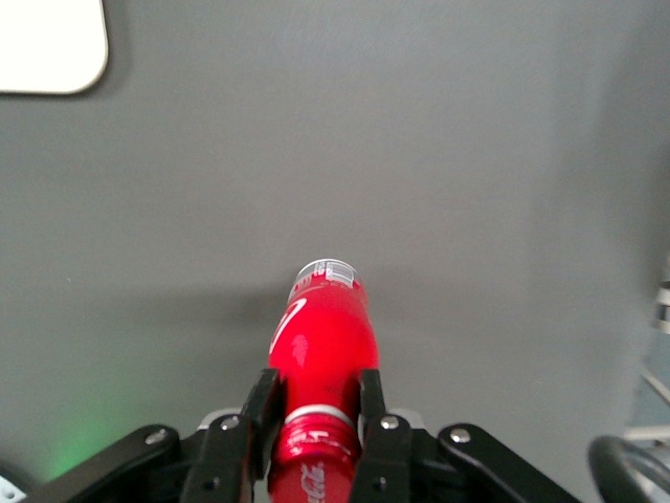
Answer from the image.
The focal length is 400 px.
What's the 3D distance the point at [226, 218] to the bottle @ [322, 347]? Around 206 millimeters.
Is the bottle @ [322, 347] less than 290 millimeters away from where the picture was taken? Yes.
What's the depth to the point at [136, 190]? Around 316 millimeters.
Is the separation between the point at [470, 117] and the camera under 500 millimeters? Yes.
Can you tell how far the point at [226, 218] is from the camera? Around 329 millimeters.
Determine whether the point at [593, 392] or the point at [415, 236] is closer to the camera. The point at [415, 236].
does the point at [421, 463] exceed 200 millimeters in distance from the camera No.
